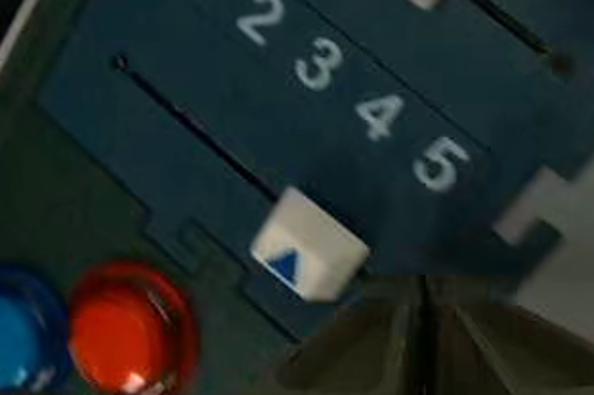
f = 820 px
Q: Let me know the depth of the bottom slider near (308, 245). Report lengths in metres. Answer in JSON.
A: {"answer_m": 0.148}
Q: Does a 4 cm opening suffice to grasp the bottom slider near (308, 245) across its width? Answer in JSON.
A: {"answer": true}
